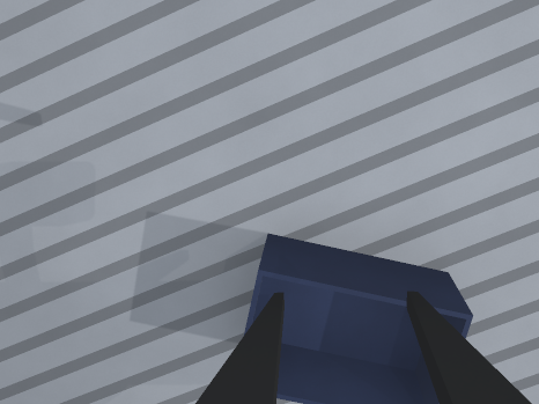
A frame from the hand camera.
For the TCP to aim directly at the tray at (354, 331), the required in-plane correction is 0.014 metres to the right and 0.080 metres down.
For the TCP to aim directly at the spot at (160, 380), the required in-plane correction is 0.095 metres to the left and 0.114 metres down.
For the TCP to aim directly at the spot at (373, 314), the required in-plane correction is 0.023 metres to the right and 0.070 metres down.
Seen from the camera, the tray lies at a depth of 0.245 metres.
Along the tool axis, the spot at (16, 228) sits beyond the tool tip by 0.103 metres.
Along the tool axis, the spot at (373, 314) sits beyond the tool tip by 0.096 metres.
